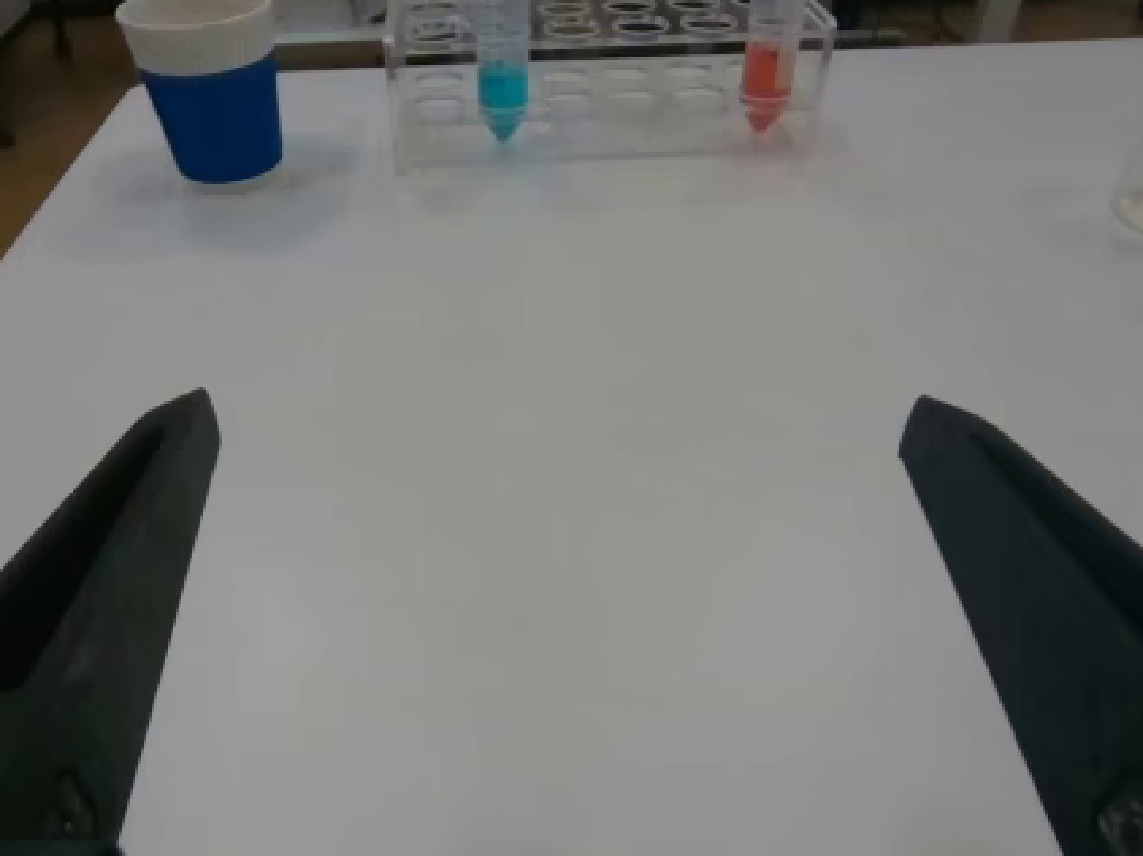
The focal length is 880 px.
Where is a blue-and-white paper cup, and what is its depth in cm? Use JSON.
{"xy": [196, 28], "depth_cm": 41.4}
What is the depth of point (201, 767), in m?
0.242
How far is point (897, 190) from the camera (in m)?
0.470
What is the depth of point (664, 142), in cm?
50.8
